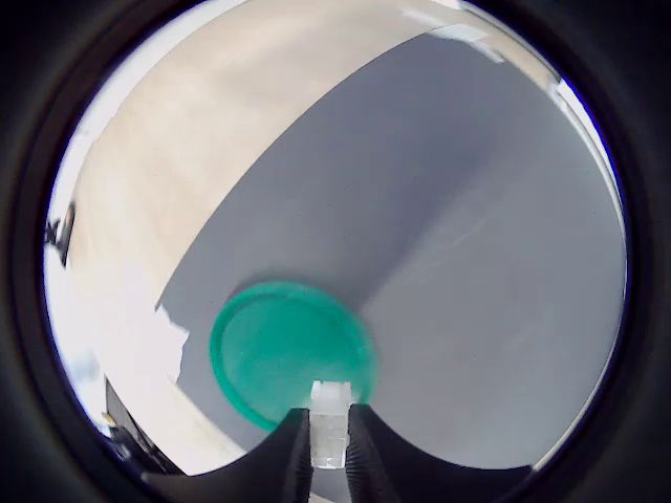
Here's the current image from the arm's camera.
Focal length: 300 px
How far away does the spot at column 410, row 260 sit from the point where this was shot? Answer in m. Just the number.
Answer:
0.136
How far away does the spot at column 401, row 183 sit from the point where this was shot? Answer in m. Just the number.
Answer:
0.139
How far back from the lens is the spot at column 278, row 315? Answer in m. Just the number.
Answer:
0.140
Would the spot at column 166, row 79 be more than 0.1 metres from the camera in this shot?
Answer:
Yep
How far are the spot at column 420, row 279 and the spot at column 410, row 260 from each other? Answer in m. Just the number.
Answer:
0.010
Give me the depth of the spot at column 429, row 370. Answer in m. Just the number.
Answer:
0.130
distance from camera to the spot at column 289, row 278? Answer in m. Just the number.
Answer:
0.142
